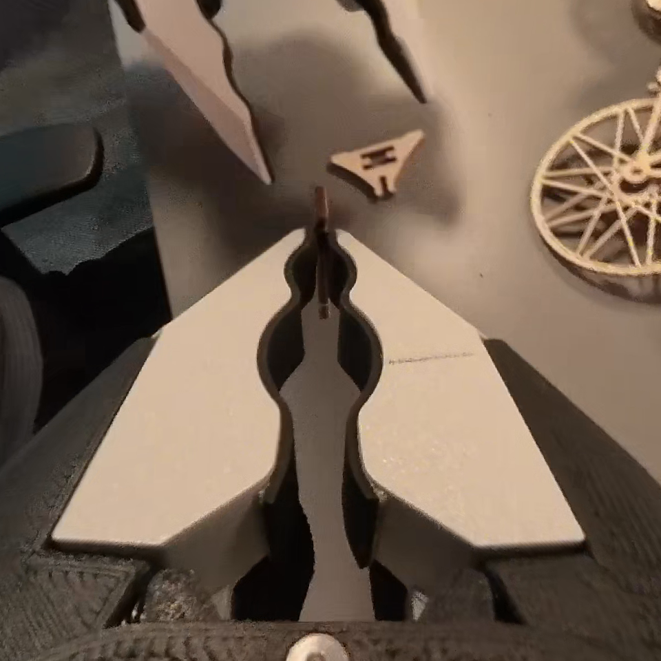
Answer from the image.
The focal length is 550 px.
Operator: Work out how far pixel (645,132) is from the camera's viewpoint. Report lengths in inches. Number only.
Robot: 7.9
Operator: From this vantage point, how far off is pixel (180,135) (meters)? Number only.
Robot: 0.278
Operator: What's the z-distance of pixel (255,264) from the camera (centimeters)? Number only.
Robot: 11.5
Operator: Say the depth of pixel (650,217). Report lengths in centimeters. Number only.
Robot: 17.9
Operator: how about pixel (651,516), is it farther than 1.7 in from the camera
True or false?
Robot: True
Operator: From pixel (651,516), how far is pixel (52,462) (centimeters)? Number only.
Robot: 7.6
